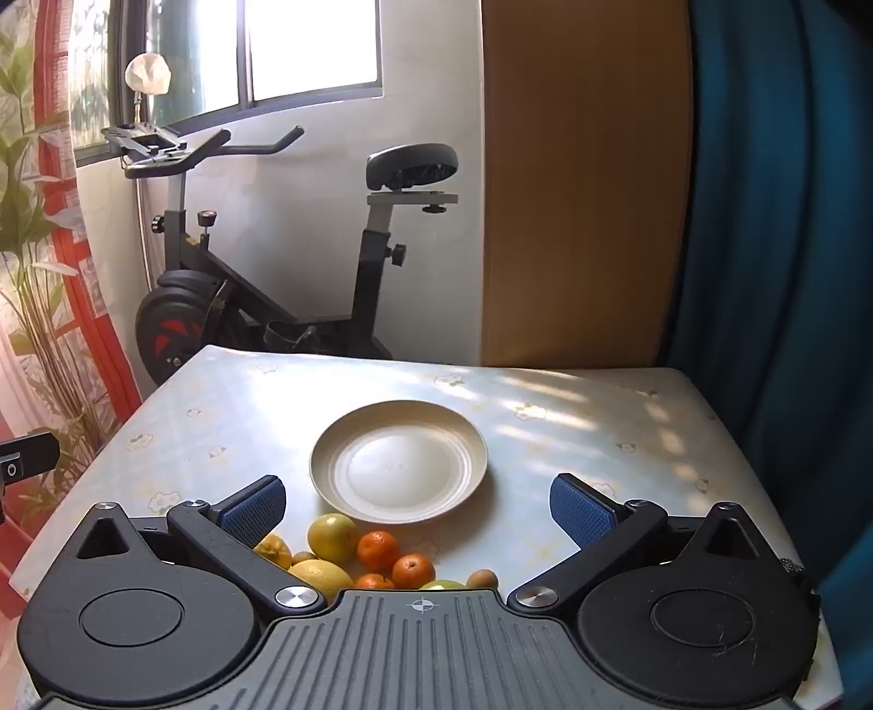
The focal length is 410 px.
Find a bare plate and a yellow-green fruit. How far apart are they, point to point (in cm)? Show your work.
Bare plate: at (398, 462), depth ≈ 46.2 cm
Yellow-green fruit: at (332, 536), depth ≈ 33.8 cm
Gap across the image ≈ 7.0 cm
Depth gap = 46.2 - 33.8 = 12.4 cm
Distance = √(gap across the image² + depth gap²) = √(7.0² + 12.4²) = 14.2 cm
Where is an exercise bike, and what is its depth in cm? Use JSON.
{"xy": [198, 304], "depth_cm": 100.6}
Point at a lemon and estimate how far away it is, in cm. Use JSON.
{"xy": [280, 550], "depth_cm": 31.0}
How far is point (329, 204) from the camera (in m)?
1.129
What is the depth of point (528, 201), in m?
0.519
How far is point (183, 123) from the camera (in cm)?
108.0
